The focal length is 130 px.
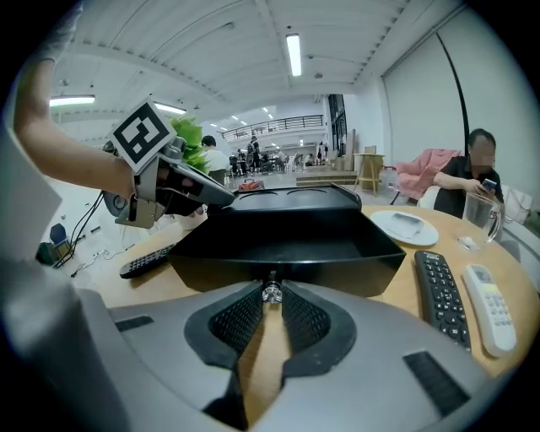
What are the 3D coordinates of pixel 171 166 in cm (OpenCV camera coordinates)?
(-12.0, -6.2, 12.4)

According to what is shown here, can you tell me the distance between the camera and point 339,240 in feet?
0.63

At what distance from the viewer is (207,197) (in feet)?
0.57

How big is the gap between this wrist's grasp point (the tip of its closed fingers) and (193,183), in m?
0.15

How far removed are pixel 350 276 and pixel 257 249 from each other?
0.450ft

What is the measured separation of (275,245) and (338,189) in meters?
0.17

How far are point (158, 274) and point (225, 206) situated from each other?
0.573ft

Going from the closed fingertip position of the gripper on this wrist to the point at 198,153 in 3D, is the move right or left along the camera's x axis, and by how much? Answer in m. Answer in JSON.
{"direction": "left", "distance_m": 0.163}

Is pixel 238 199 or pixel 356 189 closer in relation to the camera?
pixel 238 199

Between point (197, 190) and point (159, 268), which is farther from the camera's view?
point (159, 268)

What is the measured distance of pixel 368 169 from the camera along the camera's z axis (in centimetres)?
201.0

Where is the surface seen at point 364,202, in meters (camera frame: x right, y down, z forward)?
(1.340, -0.224, 1.621)

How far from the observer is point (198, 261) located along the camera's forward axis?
11.7cm

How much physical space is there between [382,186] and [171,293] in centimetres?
296.1

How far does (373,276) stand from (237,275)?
13.3cm

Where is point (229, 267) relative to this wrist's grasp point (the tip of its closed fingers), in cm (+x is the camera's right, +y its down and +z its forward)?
(-3.3, -0.7, 0.6)

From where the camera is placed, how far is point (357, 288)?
0.10 metres

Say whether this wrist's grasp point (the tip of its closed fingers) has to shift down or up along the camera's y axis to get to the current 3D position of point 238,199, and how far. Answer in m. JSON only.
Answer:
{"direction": "up", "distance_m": 0.092}

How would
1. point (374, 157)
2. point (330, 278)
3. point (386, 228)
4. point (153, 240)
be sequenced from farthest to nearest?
1. point (374, 157)
2. point (153, 240)
3. point (386, 228)
4. point (330, 278)

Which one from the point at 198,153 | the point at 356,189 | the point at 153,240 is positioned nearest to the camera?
the point at 198,153

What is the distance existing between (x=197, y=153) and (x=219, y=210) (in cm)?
16.9

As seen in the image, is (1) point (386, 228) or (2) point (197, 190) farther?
(1) point (386, 228)

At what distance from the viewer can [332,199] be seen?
0.651 ft

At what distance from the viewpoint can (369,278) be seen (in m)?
0.10

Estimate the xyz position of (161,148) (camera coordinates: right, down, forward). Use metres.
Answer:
(-0.127, -0.080, 0.109)

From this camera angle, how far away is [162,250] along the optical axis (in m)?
0.21

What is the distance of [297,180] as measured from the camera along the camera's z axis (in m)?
3.37
